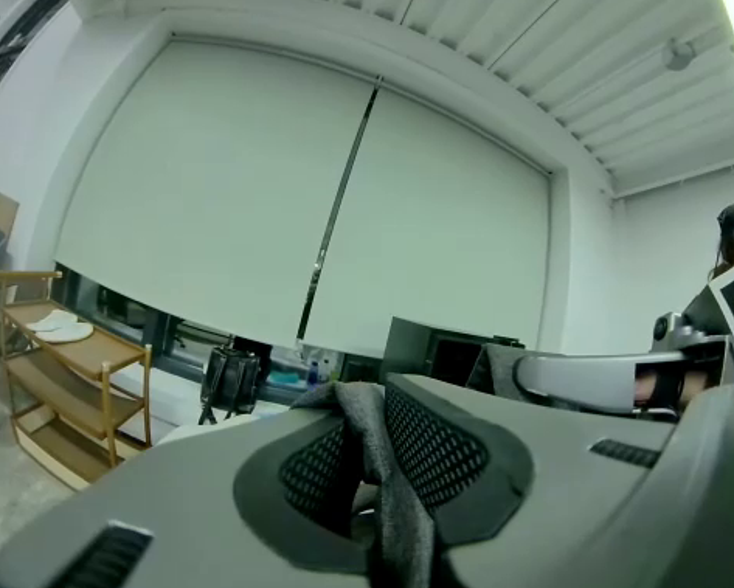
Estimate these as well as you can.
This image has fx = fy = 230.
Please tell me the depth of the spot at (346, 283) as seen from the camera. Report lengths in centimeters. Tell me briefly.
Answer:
The camera is separated from the spot at (346, 283) by 123.4 cm.
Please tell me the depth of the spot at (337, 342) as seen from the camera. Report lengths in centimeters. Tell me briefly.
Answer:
The camera is separated from the spot at (337, 342) by 123.3 cm.
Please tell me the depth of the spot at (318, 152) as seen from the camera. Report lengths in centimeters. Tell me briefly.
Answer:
The camera is separated from the spot at (318, 152) by 117.3 cm.
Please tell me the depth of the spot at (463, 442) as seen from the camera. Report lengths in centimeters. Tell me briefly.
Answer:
The camera is separated from the spot at (463, 442) by 6.6 cm.
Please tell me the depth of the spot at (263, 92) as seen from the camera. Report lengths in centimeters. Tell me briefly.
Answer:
The camera is separated from the spot at (263, 92) by 107.3 cm.
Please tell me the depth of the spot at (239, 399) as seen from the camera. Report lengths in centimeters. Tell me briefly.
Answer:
The camera is separated from the spot at (239, 399) by 101.5 cm.
